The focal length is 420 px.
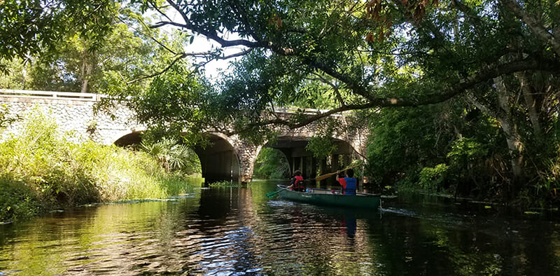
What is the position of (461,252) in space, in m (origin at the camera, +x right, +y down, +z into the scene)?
(2.73, 1.72, 6.32)

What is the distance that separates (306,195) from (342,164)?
14.2m

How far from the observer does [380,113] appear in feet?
43.8

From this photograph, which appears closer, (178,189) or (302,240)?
(302,240)

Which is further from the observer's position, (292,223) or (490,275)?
(292,223)

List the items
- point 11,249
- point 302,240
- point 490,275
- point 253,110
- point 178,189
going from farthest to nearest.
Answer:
point 178,189, point 253,110, point 302,240, point 11,249, point 490,275

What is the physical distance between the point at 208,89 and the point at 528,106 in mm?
9417

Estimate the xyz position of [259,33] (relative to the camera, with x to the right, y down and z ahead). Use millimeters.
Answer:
(-334, -1694, 6805)

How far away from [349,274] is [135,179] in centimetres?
1044

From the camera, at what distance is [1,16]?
22.1ft

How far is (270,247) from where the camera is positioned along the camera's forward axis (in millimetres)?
6664

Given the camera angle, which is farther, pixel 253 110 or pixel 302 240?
pixel 253 110

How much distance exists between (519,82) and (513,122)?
3.94 ft

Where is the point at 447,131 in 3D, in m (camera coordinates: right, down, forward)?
(6.64, -0.26, 16.66)

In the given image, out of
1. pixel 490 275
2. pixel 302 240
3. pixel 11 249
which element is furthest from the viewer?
pixel 302 240

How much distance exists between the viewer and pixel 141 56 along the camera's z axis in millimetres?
28359

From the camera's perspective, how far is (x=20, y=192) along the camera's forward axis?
967cm

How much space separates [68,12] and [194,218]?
513 centimetres

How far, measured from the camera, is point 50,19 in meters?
6.99

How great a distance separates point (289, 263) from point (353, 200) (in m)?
6.55

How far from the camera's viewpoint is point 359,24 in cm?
963

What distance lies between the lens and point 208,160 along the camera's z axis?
3136cm

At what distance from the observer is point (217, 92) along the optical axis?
9.16m
